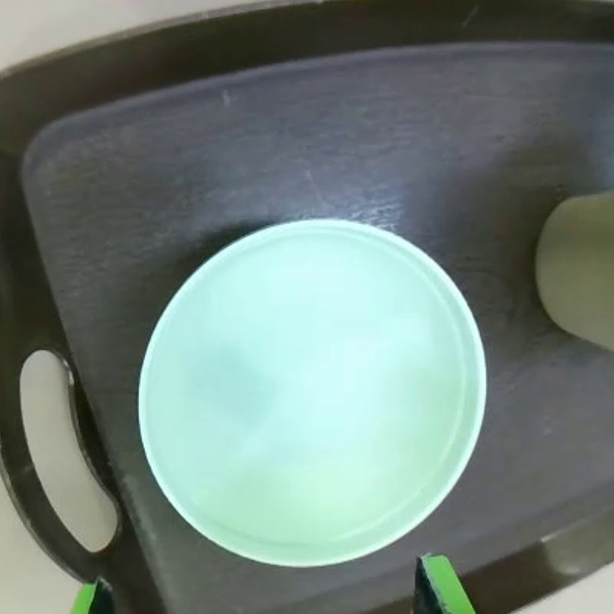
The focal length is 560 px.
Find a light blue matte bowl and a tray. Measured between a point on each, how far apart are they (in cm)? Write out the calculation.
Light blue matte bowl: at (312, 381), depth: about 21.5 cm
Tray: at (432, 121), depth: about 21.2 cm
Offset across the image: about 12.4 cm
Depth offset = 21.5 - 21.2 = 0.3 cm
Distance = sqrt(offset across the image^2 + depth offset^2) = sqrt(12.4^2 + 0.3^2) = 12.4 cm
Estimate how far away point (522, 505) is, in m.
0.27
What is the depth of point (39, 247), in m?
0.20
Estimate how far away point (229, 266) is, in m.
0.19
